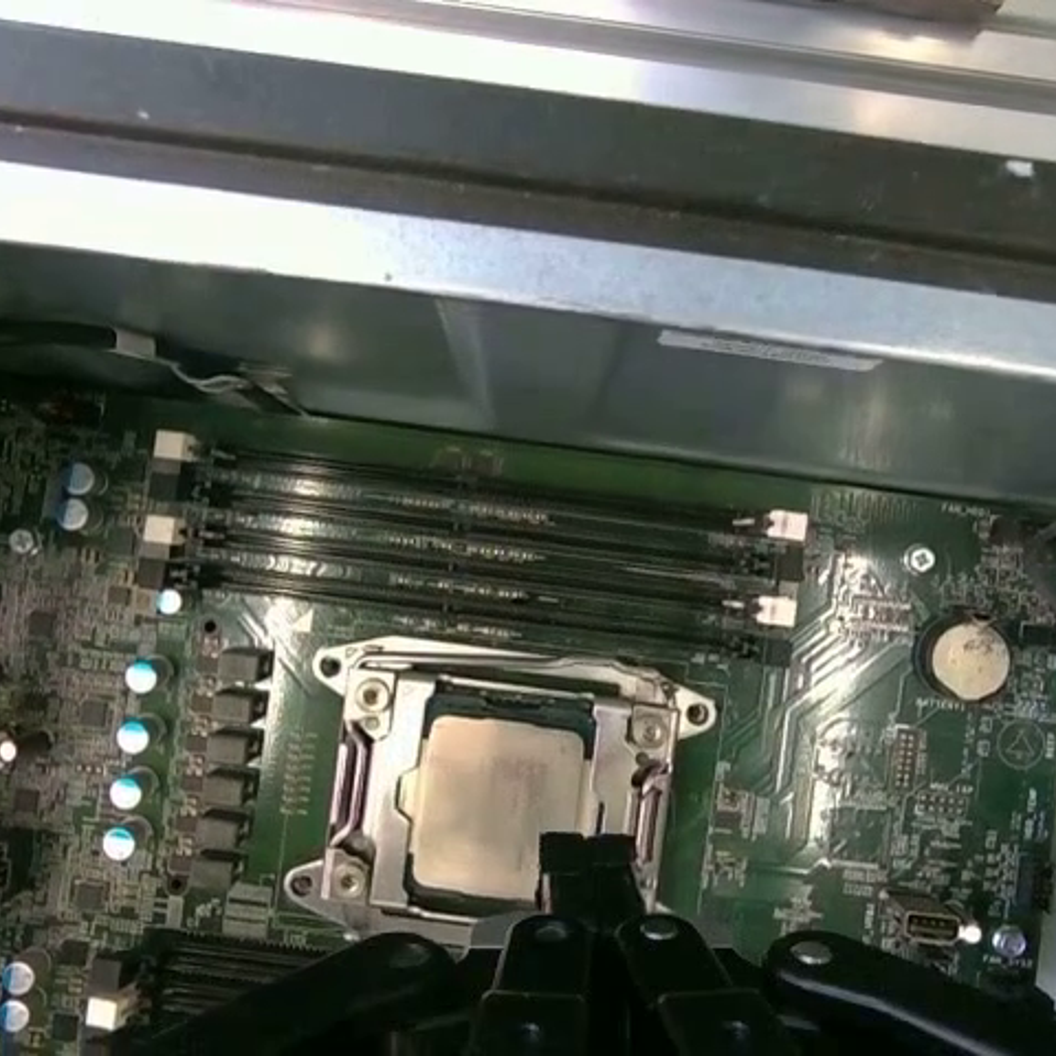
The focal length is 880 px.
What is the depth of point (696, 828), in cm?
22.2
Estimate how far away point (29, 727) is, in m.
0.22
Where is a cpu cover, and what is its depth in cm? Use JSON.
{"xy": [522, 696], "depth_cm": 21.9}
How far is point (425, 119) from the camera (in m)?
0.07
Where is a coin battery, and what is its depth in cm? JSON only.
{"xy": [966, 654], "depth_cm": 21.8}
